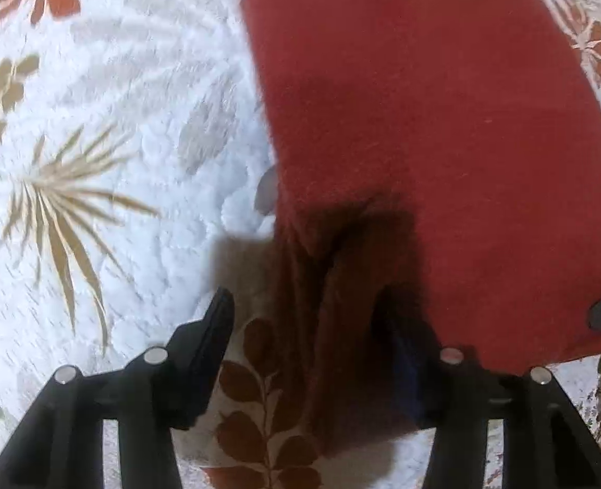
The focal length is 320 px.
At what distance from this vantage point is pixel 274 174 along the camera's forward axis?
0.156 metres

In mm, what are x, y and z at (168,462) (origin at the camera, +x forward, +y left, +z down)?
(52, 27, 46)

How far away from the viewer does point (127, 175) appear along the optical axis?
13.4 cm

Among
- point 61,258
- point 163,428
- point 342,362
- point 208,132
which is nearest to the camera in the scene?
point 163,428

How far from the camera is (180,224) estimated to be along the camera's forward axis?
13.8cm

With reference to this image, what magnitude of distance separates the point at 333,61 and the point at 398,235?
0.068 meters

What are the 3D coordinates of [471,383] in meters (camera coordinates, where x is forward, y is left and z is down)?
(0.065, -0.041, 0.035)

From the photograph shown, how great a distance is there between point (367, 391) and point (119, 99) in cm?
17.9

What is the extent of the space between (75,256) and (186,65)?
0.387 feet

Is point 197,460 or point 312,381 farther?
point 197,460

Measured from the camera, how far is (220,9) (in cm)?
16.2

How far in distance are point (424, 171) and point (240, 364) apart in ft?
0.378

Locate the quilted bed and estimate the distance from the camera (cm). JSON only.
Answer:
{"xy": [92, 84], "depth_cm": 13.6}

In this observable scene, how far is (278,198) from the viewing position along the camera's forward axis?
0.506 ft

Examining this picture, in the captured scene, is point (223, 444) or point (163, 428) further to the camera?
point (223, 444)

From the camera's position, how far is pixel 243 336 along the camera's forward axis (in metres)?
0.139

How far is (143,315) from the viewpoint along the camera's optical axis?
0.418 feet

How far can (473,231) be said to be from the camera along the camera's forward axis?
5.00 inches
